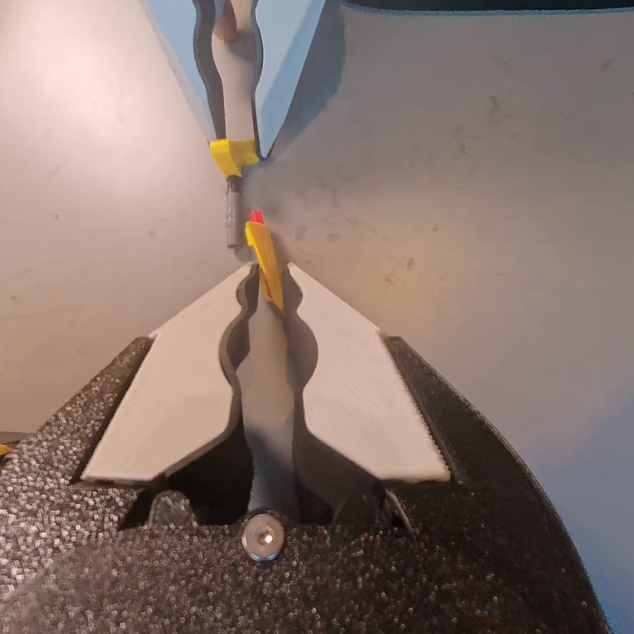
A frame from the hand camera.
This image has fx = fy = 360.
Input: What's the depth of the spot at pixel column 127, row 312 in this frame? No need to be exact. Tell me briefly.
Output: I'd say 16 cm.
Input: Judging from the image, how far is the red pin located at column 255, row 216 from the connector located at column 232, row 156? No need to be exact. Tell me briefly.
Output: Approximately 3 cm.
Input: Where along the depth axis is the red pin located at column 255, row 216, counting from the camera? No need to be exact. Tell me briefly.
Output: I'd estimate 15 cm.
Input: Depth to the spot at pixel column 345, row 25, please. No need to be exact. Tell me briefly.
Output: The depth is 17 cm.
